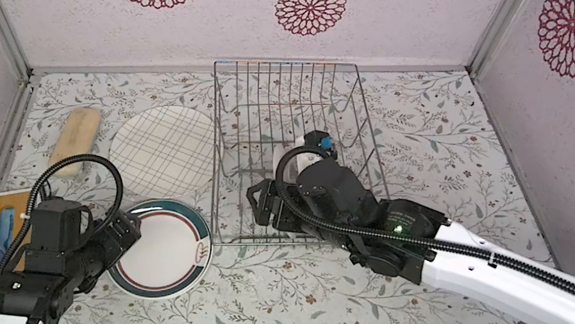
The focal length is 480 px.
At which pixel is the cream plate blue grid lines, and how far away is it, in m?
(160, 151), 1.073 m
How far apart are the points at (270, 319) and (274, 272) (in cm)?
8.5
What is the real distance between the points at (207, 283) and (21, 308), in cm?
41.1
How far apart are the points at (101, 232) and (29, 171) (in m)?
0.42
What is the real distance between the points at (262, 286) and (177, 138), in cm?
38.3
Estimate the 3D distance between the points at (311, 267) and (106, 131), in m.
0.55
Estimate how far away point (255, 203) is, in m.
0.71
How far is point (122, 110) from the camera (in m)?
1.16
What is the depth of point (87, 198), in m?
1.00
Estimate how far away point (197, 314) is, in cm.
85.5
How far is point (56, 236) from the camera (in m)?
0.60
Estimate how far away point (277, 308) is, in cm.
86.3
